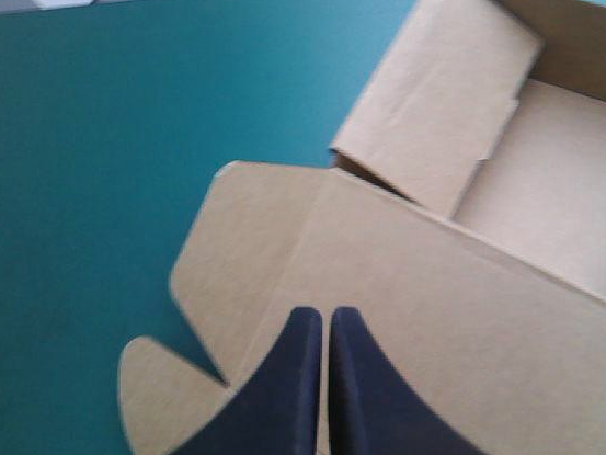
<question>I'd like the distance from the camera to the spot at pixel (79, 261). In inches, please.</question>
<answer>Depth: 20.5 inches.</answer>
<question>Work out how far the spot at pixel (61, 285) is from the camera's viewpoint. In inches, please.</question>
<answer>20.3 inches or so.</answer>
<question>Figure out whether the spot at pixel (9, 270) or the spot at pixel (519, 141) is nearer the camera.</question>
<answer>the spot at pixel (519, 141)</answer>
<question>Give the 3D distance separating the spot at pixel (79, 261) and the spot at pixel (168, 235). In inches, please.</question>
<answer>Close to 3.5 inches.</answer>
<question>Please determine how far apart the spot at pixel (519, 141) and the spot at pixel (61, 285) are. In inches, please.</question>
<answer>~16.9 inches</answer>
